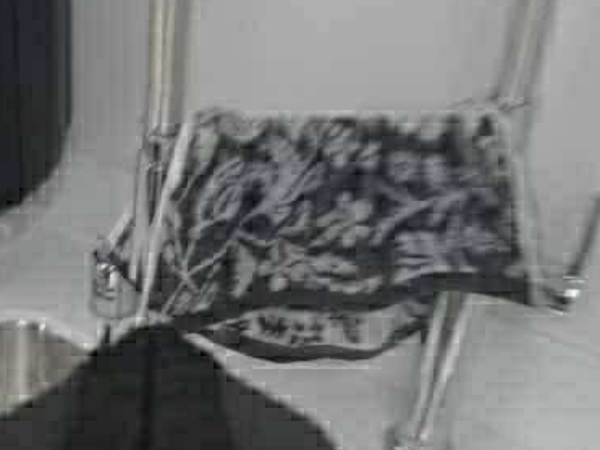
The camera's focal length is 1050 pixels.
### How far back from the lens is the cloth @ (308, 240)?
About 60.9 cm

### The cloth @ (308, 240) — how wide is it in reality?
About 20.9 cm

